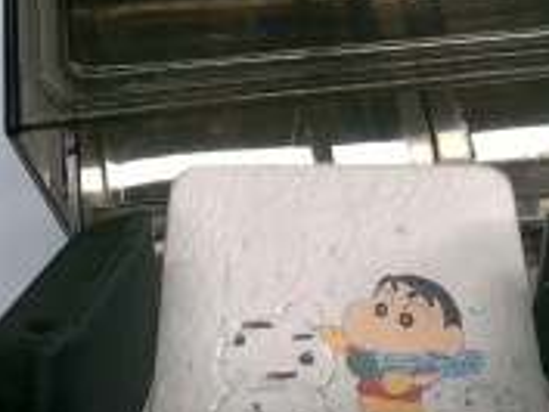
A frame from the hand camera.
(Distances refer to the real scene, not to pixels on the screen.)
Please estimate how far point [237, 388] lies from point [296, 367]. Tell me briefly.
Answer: Best guess: 0.009 m.
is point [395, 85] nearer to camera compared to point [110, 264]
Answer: no
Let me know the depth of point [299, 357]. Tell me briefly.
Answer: I'd say 0.093 m.
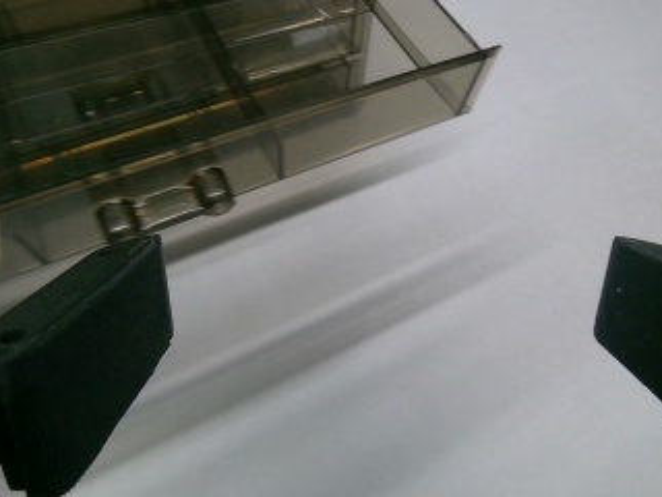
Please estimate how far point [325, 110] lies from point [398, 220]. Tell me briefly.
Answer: Best guess: 0.104 m.
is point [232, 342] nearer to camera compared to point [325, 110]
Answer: no
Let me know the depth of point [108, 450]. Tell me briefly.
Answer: I'd say 0.166 m.
